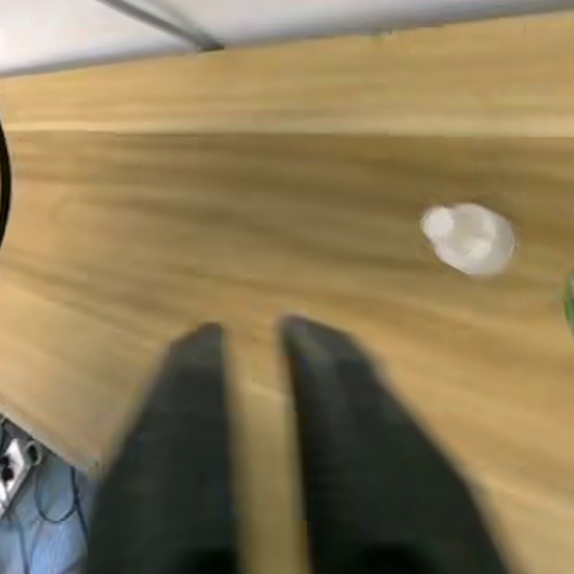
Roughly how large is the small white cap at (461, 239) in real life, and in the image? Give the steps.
Physical size ≈ 3.4 cm
Endpoints: (430, 239), (514, 239)
Apparent size = 514 - 430 = 84 px
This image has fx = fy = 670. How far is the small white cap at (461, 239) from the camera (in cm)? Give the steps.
Distance = focal length · physical size / apparent size = 670 · 3.4 / 84 = 27.1 cm
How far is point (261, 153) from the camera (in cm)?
39.6
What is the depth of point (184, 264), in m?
0.423
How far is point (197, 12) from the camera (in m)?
0.480
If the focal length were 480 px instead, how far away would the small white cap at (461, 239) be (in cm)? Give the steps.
Distance = focal length · physical size / apparent size = 480 · 3.4 / 84 = 19.4 cm
